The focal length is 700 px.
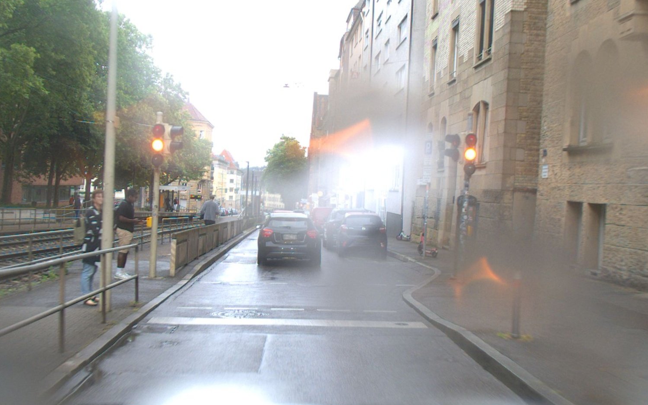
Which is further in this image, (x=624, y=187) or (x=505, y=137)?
(x=505, y=137)

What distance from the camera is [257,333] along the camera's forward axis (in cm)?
792

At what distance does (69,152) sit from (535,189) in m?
42.0

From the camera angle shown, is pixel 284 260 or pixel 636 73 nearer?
pixel 636 73

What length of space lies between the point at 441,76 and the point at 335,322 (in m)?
22.9

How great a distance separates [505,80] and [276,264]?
8892 millimetres

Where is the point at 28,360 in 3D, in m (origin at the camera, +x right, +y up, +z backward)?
(-2.47, -1.26, -5.77)

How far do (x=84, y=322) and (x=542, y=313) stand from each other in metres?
5.61

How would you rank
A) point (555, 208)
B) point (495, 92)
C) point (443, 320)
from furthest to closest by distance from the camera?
1. point (495, 92)
2. point (555, 208)
3. point (443, 320)

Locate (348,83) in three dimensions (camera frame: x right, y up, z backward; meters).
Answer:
(2.42, 10.97, -67.96)

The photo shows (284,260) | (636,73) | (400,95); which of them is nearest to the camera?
(636,73)

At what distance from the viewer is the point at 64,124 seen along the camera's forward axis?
5295cm

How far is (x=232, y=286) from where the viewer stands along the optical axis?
12.6m

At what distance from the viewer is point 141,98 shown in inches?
2337

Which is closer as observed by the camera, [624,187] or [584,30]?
[624,187]

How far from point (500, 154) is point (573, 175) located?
541 cm

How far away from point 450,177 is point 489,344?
2083cm

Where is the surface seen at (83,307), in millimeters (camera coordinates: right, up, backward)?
(-3017, -1260, -8695)

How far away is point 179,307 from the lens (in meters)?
9.57

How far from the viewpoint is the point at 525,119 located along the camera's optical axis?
21.0 m

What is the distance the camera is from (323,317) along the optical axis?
901 centimetres

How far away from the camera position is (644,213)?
12.9 metres

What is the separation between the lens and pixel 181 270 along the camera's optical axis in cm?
1467
